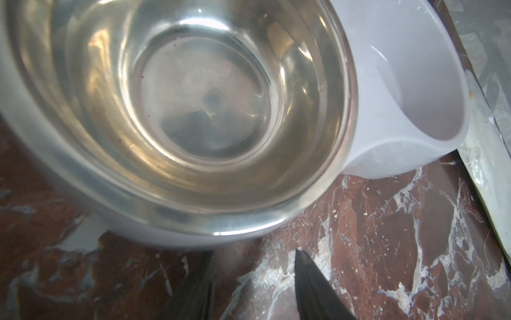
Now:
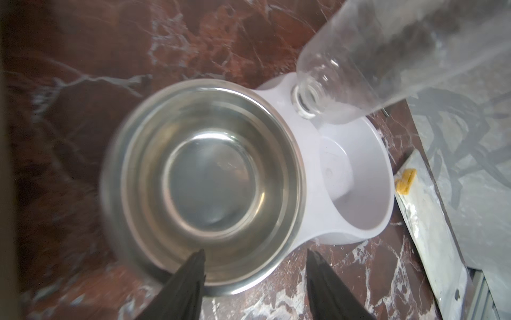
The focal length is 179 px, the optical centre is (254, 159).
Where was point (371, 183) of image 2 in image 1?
[418, 96]
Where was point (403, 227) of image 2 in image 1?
[458, 168]
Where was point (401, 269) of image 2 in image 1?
[459, 220]
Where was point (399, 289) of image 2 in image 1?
[459, 245]
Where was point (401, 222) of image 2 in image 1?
[455, 161]
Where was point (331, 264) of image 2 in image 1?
[366, 213]
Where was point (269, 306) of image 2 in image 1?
[278, 271]
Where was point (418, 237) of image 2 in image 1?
[481, 178]
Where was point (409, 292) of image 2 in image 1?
[473, 249]
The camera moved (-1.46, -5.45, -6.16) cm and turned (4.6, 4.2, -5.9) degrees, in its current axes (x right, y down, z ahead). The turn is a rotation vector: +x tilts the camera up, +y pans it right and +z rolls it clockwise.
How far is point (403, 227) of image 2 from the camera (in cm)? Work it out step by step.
In image 1: (458, 168)
Lens distortion: small
Without the rotation = (458, 168) rotated by (-4.6, -4.2, 5.9) degrees = (430, 200)
Disparity in x = 430 - 403 = 27 px
Pixels from centre = 430 - 254 = 176 px
Depth = (focal length × move right - pixels from centre × move ahead) / disparity = (179 × (-1.46) - 176 × (-6.16)) / 27 = (-261.34 - (-1084.16)) / 27 = 822.82 / 27 = 30.5 cm
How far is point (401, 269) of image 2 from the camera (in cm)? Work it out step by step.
In image 1: (459, 220)
Lens distortion: small, but non-square pixels can throw off triangulation
Depth ≈ 28.4 cm
